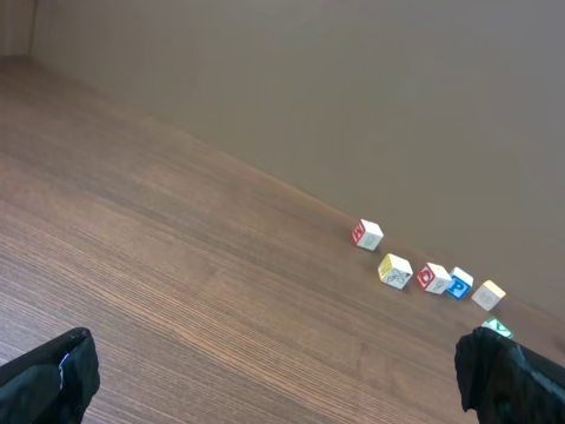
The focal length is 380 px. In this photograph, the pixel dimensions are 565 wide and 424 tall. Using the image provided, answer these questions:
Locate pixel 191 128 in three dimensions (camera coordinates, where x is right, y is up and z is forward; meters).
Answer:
(-0.150, 0.136, 0.629)

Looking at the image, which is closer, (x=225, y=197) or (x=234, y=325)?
(x=234, y=325)

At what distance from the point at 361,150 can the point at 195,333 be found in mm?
390

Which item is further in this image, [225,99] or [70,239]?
[225,99]

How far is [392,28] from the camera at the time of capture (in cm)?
51.3

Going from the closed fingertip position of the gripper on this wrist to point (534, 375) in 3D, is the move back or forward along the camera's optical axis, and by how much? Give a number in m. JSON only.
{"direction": "back", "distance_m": 0.024}

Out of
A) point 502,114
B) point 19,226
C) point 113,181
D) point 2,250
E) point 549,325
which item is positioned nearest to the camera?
point 2,250

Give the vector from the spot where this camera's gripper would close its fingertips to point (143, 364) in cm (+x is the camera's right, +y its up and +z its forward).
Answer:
(-9.8, -7.3, 17.2)

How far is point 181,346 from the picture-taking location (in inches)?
11.46

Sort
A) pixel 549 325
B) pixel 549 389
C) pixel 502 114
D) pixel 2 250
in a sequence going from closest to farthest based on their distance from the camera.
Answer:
1. pixel 549 389
2. pixel 2 250
3. pixel 502 114
4. pixel 549 325

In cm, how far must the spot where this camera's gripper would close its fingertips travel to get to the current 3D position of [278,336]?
25.8

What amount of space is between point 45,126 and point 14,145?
0.209ft

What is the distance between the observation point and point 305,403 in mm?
294

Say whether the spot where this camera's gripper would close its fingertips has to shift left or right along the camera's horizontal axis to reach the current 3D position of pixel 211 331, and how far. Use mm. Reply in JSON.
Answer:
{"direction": "left", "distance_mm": 59}

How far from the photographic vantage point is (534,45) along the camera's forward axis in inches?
19.19

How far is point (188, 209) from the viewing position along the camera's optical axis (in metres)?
0.452

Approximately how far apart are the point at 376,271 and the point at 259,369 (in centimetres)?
25.6

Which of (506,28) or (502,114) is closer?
(506,28)

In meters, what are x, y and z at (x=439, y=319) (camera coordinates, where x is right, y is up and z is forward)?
(0.197, -0.135, 0.476)

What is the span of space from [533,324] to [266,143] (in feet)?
1.631

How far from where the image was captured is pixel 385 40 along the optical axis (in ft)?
1.707

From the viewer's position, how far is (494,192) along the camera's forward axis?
57.3 centimetres

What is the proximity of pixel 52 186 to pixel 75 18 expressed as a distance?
1.186ft

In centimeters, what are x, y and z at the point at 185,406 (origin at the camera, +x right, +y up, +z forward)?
(-6.5, -13.1, 25.5)

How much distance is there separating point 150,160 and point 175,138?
100mm

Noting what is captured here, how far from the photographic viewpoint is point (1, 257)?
291 mm

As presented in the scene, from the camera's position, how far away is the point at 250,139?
2.024 feet
